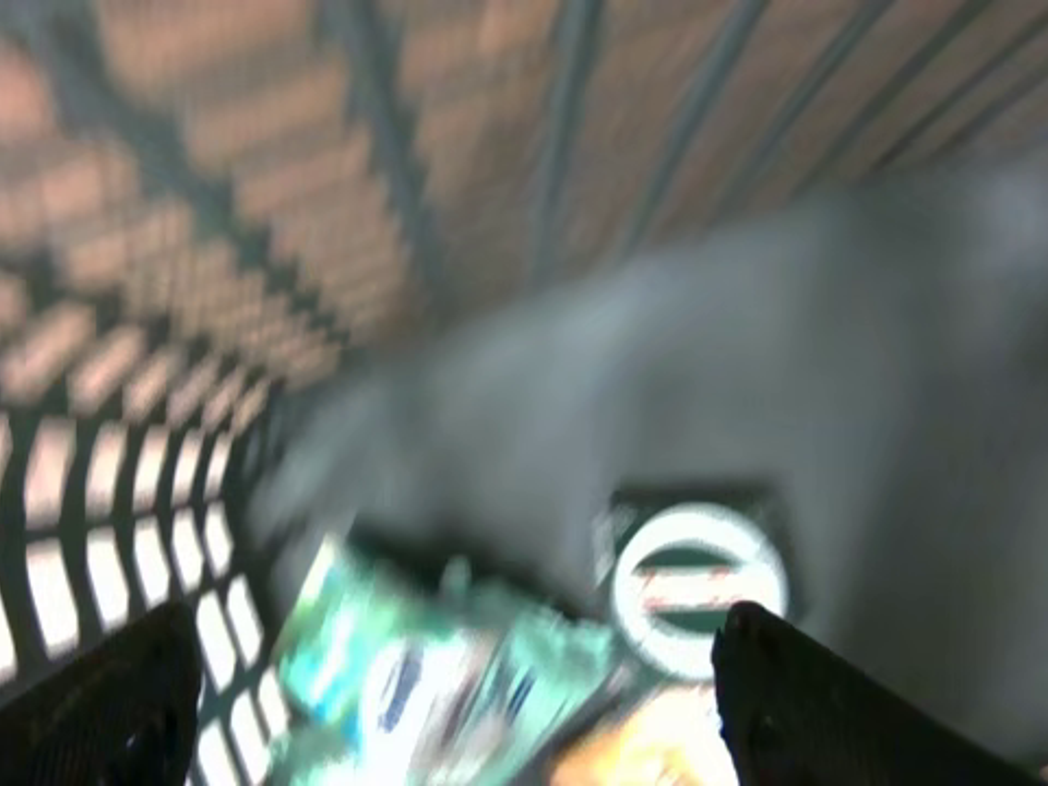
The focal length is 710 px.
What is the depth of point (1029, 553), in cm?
27.8
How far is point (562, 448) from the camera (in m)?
0.29
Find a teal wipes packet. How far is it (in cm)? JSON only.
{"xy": [442, 680], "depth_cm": 23.2}
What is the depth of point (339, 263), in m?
0.18
